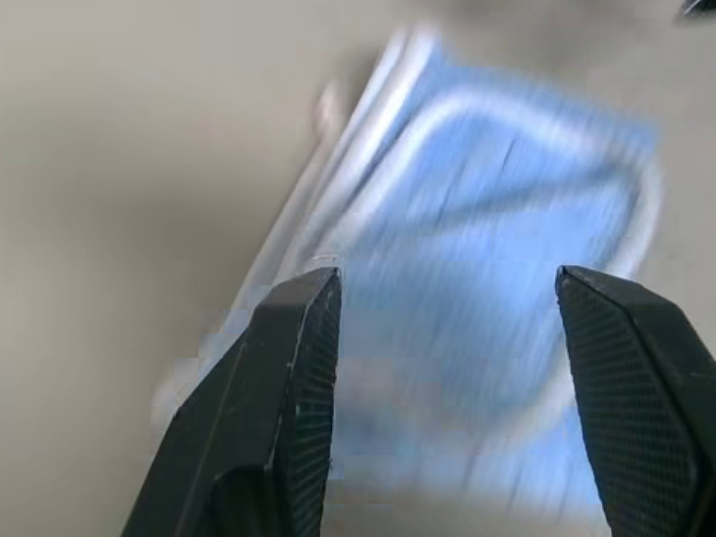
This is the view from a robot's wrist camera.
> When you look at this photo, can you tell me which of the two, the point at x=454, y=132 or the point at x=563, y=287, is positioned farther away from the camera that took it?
point at x=454, y=132
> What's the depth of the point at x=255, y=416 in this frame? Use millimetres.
67
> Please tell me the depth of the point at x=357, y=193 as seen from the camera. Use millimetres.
209
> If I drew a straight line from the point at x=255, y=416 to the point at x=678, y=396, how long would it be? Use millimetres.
46
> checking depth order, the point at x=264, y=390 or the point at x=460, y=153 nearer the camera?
point at x=264, y=390
